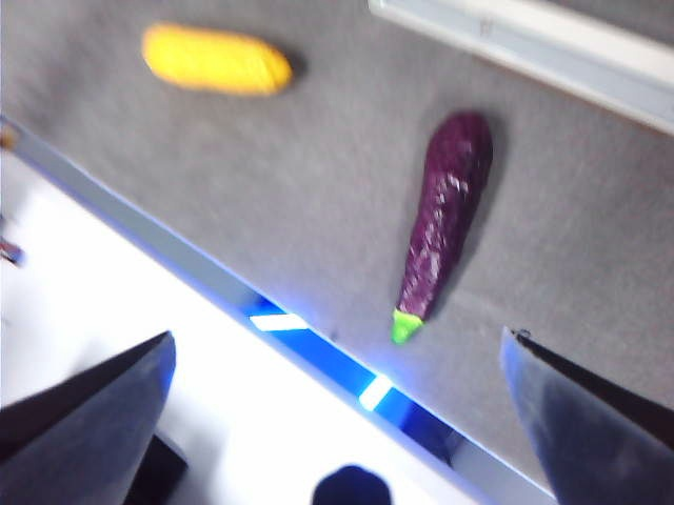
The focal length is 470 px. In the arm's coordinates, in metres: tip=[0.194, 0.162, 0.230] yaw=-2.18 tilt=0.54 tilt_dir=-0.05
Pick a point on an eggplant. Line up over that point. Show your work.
Eggplant: pixel (441, 221)
Where the gripper would land: (433, 312)
Gap right in the image ≈ 0.009 m
Gap up in the image ≈ 0.061 m
Image right, in the arm's axes = (cos(yaw), sin(yaw)) = (cos(-2.18), sin(-2.18)) = (-0.572, -0.820)
Image up, in the arm's axes = (-sin(yaw), cos(yaw)) = (0.820, -0.572)
Move = gap right × image right + gap up × image up = 0.009 × (-0.572, -0.820) + 0.061 × (0.820, -0.572) = (0.045, -0.042) m
New position = tip + move = (0.194, 0.162) + (0.045, -0.042) = (0.239, 0.120) m
Distance to move = √(0.045² + (-0.042)²) = 0.062 m
Already lined up (within 0.02 m)? 0.062 ≥ 0.02, so no
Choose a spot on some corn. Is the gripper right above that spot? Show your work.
Corn: pixel (217, 61)
Where the gripper would land: (433, 312)
Gap right in the image ≈ -0.159 m
Gap up in the image ≈ 0.190 m
Image right, in the arm's axes = (cos(yaw), sin(yaw)) = (cos(-2.18), sin(-2.18)) = (-0.572, -0.820)
Image up, in the arm's axes = (-sin(yaw), cos(yaw)) = (0.820, -0.572)
Move = gap right × image right + gap up × image up = -0.159 × (-0.572, -0.820) + 0.190 × (0.820, -0.572) = (0.247, 0.022) m
New position = tip + move = (0.194, 0.162) + (0.247, 0.022) = (0.441, 0.184) m
Distance to move = √(0.247² + 0.022²) = 0.248 m
Lined up (within 0.02 m)? 0.248 ≥ 0.02, so no
